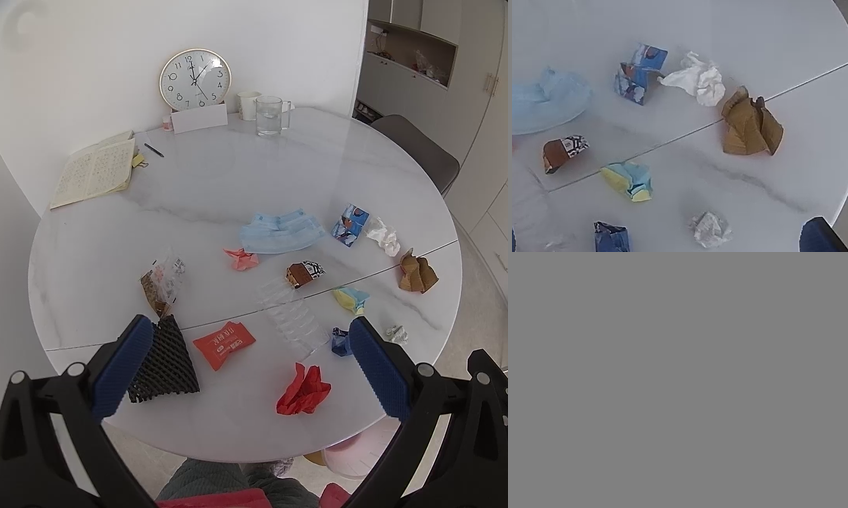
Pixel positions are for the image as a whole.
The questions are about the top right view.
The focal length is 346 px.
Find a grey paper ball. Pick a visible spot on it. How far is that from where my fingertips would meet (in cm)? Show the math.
Where the fingertips would meet: pixel (659, 220), depth ≈ 12.9 cm
Grey paper ball: pixel (709, 229), depth ≈ 32.0 cm
Forward = object depth − fingertip depth = 32.0 − 12.9 = 19.1 cm
Right of the fingertips ≈ 5.0 cm
Down from the fingertips ≈ 6.5 cm
Total distance = √(forward² + right² + down²) = √(19.1² + 5.0² + 6.5²) = 20.8 cm
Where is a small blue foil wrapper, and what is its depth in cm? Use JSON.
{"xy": [613, 242], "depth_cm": 32.6}
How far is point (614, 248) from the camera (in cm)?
30.6
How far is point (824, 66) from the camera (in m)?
0.473
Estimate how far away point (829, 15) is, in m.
0.555
